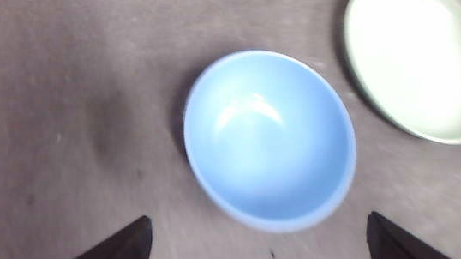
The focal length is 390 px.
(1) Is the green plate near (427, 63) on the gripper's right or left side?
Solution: Right
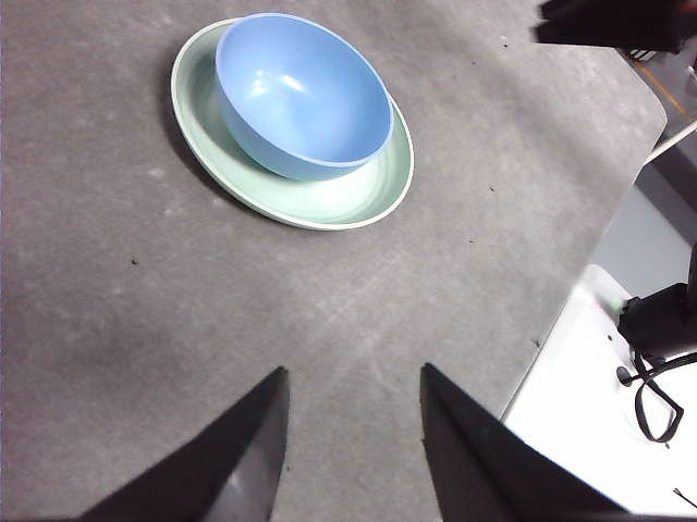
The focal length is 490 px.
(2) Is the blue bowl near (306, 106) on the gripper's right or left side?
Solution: Left
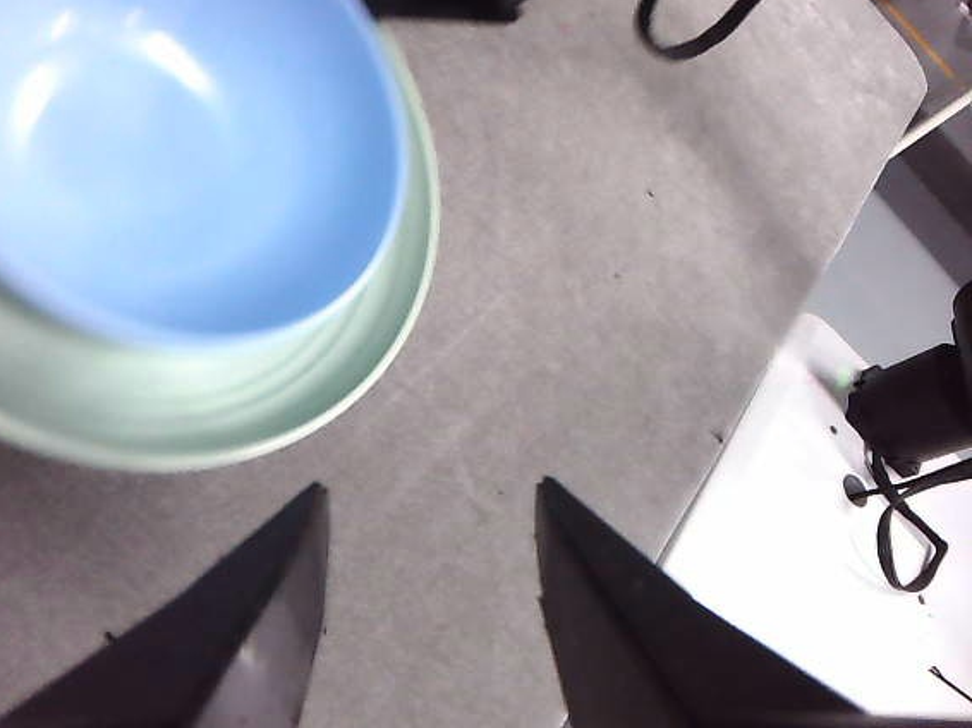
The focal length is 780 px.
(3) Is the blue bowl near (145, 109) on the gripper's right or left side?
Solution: Left
